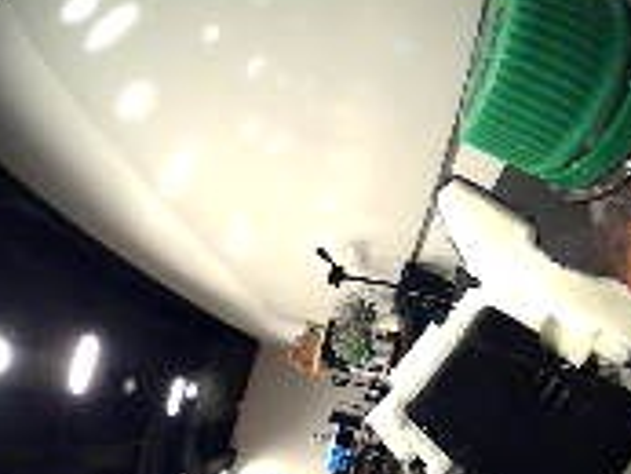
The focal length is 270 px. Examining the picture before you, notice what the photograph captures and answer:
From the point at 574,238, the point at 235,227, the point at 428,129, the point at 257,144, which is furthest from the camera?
the point at 235,227

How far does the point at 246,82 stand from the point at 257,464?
7.506m

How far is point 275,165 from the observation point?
0.981 metres

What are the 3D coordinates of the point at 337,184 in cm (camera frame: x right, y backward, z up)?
(7.3, -96.1, 18.3)

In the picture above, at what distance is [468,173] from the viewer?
2.333ft

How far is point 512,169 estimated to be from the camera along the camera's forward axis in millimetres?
574

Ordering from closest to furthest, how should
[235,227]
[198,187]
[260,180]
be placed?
[260,180]
[198,187]
[235,227]

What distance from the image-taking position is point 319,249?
122.4cm

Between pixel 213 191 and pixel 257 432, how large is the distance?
675.6 centimetres

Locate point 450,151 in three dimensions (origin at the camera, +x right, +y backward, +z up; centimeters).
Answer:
(35.4, -70.1, 24.1)

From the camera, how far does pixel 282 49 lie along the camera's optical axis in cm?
59.4

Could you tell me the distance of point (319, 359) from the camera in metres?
2.480

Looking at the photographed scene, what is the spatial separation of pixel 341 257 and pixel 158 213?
118.3 centimetres

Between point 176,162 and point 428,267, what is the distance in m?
1.200

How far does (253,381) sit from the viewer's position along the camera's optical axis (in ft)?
21.331

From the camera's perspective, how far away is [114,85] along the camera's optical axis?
782 millimetres

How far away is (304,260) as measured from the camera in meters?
1.630

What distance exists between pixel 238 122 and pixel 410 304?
1279 mm

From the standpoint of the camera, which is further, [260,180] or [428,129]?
[260,180]

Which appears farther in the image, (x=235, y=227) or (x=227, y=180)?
(x=235, y=227)

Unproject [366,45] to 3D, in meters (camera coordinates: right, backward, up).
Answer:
(0.100, -0.532, 0.407)

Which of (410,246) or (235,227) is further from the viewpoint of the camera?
(235,227)

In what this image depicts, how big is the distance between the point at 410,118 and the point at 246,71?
42.5cm
